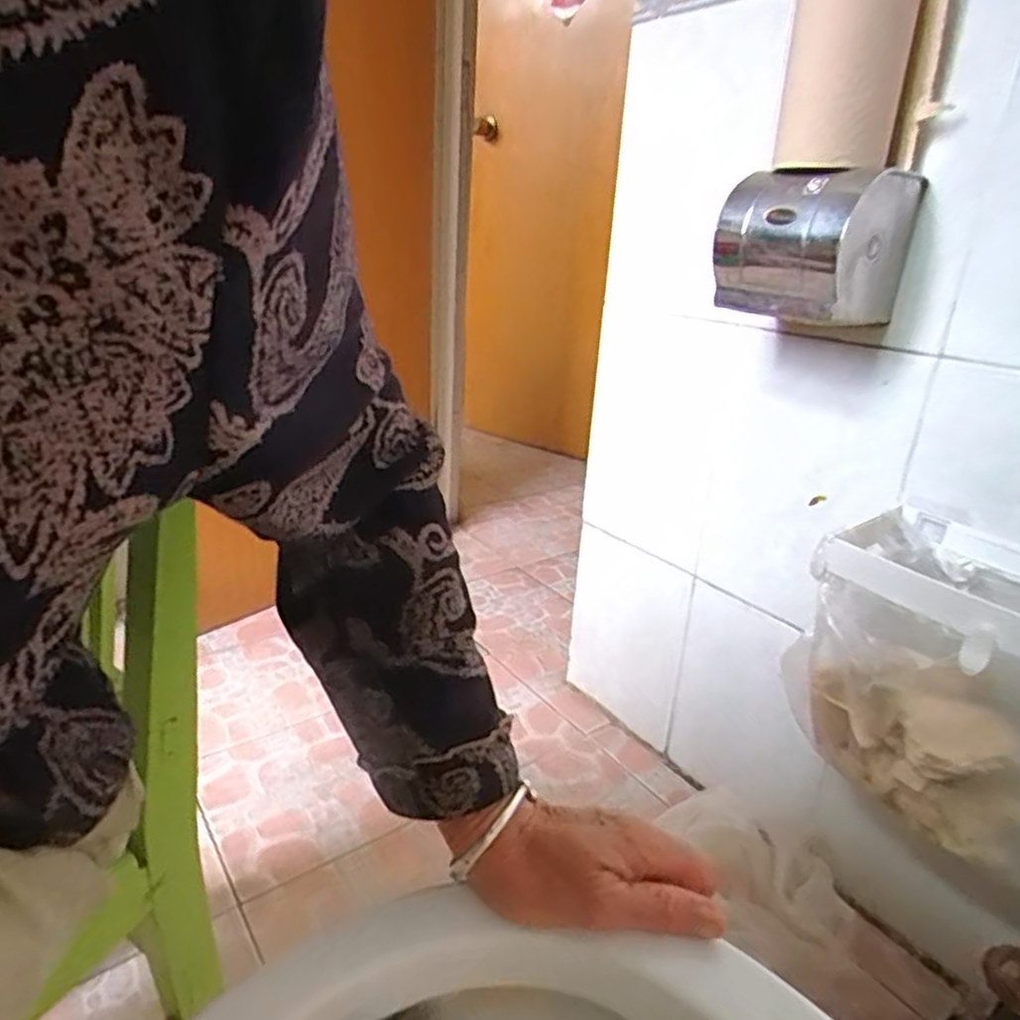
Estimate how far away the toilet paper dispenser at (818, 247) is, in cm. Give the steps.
Edge pixels: (712, 244), (910, 244)
Real size ≈ 18.6 cm
Size in pixels = 910 - 712 = 198 px
Focal length ≈ 700 px
Depth = focal length · real size / size in pixels = 700 · 18.6 / 198 = 65.8 cm
